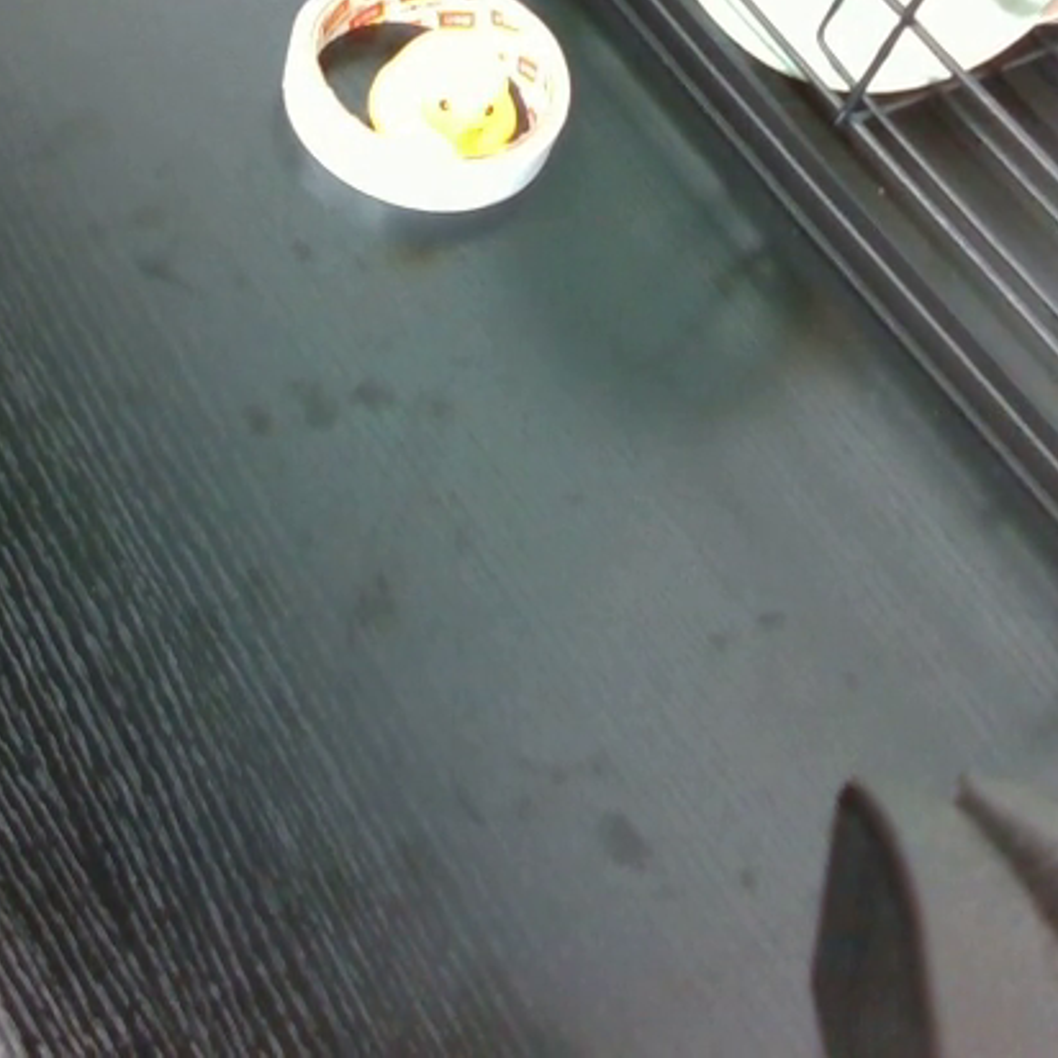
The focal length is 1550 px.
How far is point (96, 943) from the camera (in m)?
0.365
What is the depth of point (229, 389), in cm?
45.3
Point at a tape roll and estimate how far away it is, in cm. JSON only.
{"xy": [417, 173], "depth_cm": 49.2}
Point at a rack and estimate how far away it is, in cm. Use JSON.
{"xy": [982, 204], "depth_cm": 55.5}
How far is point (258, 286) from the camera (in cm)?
47.5
